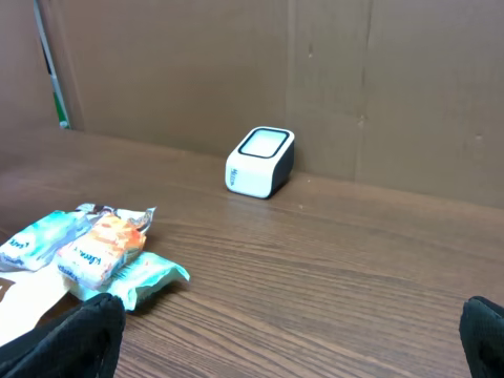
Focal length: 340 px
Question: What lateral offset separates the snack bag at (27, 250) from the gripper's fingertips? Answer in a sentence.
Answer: I'd say 27 centimeters to the left.

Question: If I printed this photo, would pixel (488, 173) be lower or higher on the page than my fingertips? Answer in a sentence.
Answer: Pixel (488, 173) is higher in the photo.

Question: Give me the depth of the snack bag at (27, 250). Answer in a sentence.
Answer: The depth is 34 centimeters.

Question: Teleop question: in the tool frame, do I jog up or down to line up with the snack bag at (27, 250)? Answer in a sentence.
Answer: You'd move down.

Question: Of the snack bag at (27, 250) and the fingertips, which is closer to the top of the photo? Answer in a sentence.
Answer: The snack bag at (27, 250) is closer to the top edge than the fingertips.

